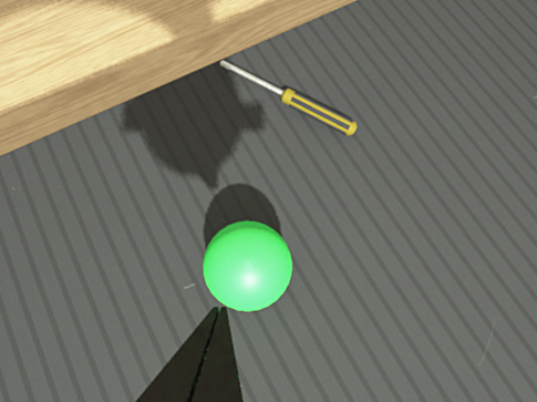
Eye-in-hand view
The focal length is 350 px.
Between the ball and pixel x=105, y=353, my fingertips are closest to the ball.
Between the screwdriver and pixel x=321, y=40, my fingertips are closest to the screwdriver.
The gripper's remaining advance to be level with pixel x=53, y=251 is 4.8 inches.
Relative to the jaws, the side-to-side position of pixel x=53, y=251 is 5.4 inches to the left.
